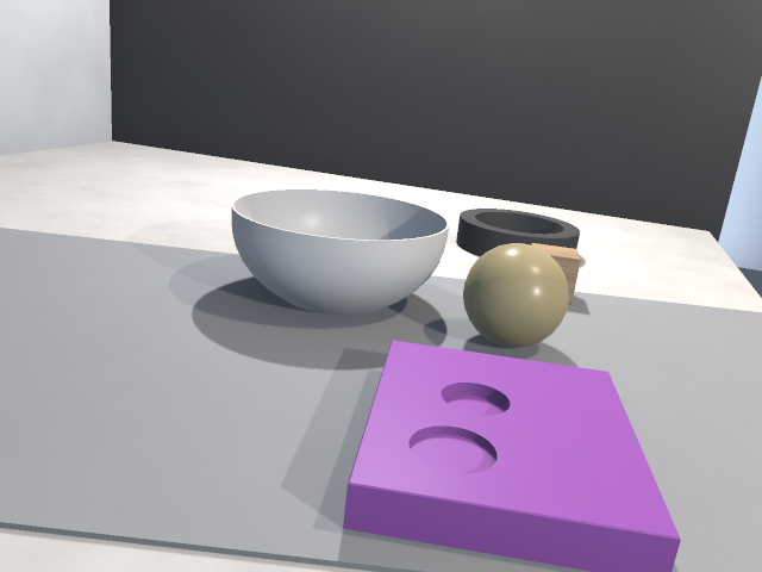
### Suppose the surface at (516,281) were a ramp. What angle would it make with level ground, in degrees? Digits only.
59

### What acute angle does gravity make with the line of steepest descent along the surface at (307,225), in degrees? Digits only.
22

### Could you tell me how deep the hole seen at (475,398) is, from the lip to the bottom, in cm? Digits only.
0.6

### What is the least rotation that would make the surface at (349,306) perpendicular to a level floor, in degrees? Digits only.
50

